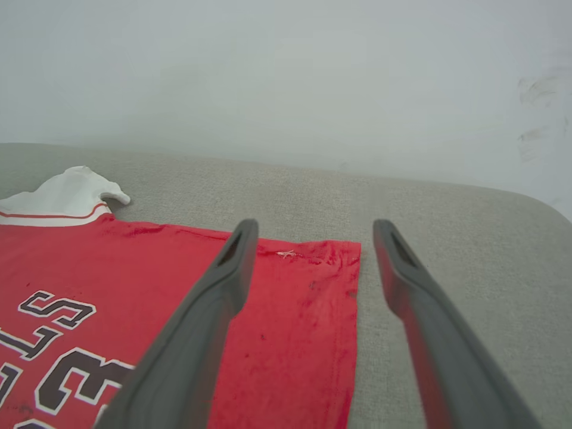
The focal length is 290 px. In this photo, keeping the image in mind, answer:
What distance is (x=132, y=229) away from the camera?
0.34 m

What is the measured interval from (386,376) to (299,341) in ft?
0.23

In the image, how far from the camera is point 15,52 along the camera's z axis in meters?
0.68

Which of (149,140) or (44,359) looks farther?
(149,140)

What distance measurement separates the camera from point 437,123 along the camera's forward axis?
1.774 ft

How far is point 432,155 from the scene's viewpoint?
0.58 meters

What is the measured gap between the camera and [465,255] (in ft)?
0.99

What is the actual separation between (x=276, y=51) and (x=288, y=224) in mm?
370

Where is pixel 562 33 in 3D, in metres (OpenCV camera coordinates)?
(0.439, -0.290, 0.408)

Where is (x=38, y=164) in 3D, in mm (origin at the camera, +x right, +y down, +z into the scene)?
(-401, -82, 495)

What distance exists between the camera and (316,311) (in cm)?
25.4

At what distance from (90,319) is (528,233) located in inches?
18.70

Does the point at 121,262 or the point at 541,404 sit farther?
the point at 121,262

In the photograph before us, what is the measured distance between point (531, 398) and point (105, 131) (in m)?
0.91

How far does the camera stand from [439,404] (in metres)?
0.06

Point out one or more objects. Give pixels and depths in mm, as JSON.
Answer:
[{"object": "garment", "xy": [80, 256], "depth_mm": 314}, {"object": "pale wall", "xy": [313, 83], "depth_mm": 557}]

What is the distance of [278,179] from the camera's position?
0.44 metres

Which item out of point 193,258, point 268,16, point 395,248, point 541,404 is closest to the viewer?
point 395,248
